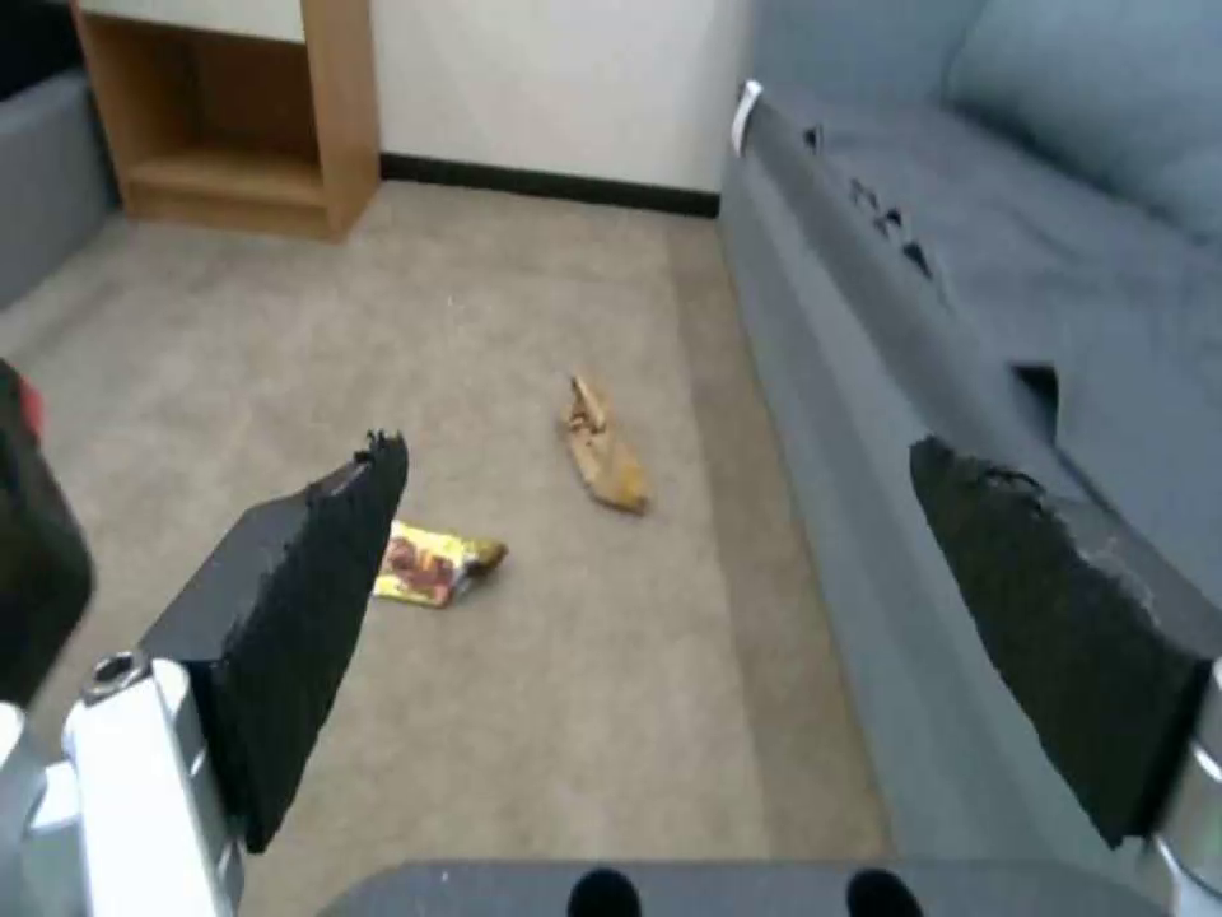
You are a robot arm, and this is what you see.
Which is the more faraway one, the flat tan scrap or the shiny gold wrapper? The flat tan scrap, I'd say.
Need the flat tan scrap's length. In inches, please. That's around 6.4 in.
